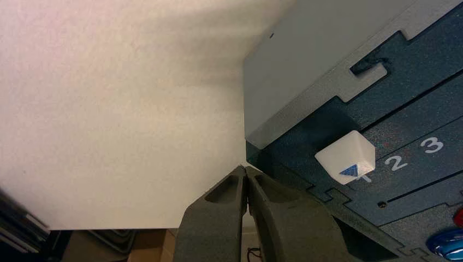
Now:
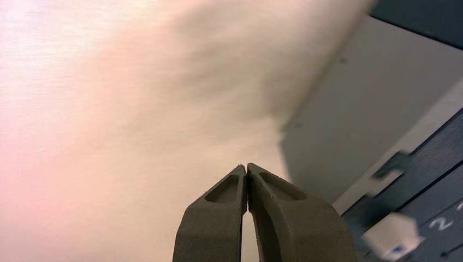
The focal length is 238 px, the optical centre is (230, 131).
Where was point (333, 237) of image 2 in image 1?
on the gripper
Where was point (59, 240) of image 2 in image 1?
[18, 17]
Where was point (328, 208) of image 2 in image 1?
on the gripper
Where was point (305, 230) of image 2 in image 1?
on the gripper
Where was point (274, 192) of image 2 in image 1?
on the gripper
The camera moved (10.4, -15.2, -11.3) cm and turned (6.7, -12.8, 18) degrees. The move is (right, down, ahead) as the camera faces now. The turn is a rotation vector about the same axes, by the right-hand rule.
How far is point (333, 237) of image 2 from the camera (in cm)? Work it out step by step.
In image 1: it moves with the camera, so can't triangulate
Depth by eye ≈ 7.0 cm
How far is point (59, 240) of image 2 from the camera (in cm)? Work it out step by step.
In image 1: (18, 17)
Lens distortion: small
With the camera's turn undone = (18, 17) rotated by (-6.7, 12.8, -18) degrees = (87, 114)
Disparity in y = 114 - 240 = -126 px
Pixels from centre = 114 - 131 = -17 px
Depth = (focal length × move down - pixels from centre × move ahead) / disparity = (238 × (-15.2) - (-17) × (-11.3)) / (-126) = (-3617.6 - 192.1) / (-126) = -3809.7 / (-126) = 30.2 cm
